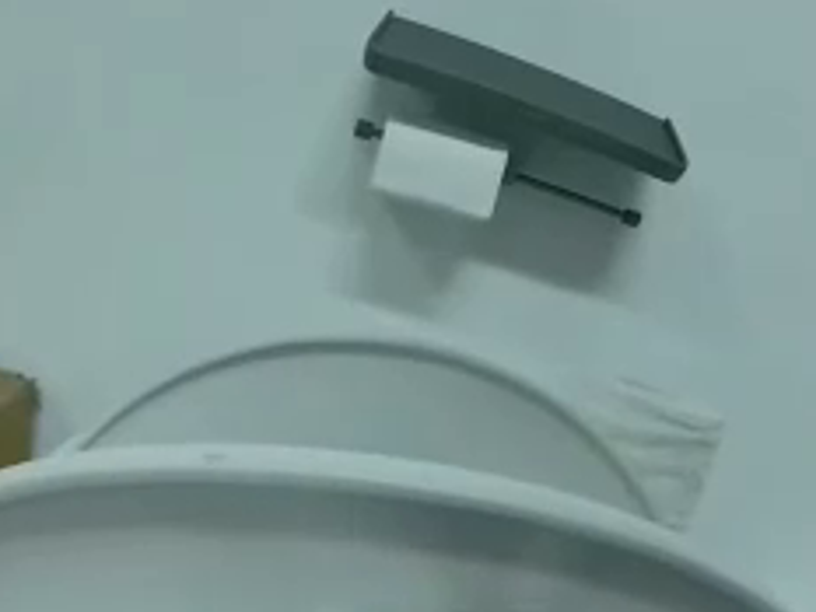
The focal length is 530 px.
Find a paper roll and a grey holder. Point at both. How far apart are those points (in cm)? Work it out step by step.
Paper roll: pixel (436, 166), depth ~ 41.4 cm
Grey holder: pixel (523, 110), depth ~ 39.5 cm
Offset in the image plane ~ 8.1 cm
Depth offset = 41.4 - 39.5 = 1.9 cm
Distance = sqrt(offset in the image plane**2 + depth offset**2) = sqrt(8.1**2 + 1.9**2) = 8.3 cm
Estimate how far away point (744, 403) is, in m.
0.578
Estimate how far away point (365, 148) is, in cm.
46.3
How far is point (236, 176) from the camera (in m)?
0.449
